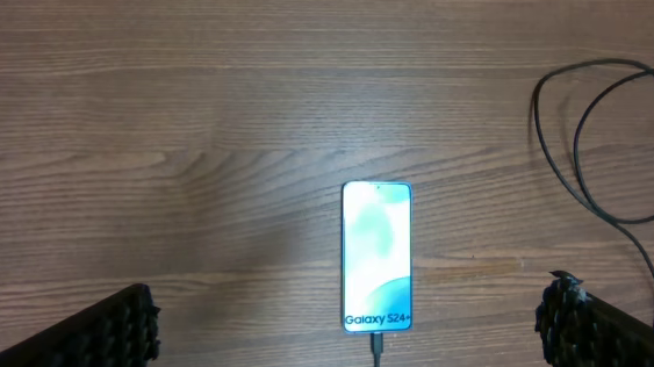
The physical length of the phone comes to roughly 158 mm.
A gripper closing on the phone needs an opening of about 74 mm.
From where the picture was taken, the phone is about 407 mm away.
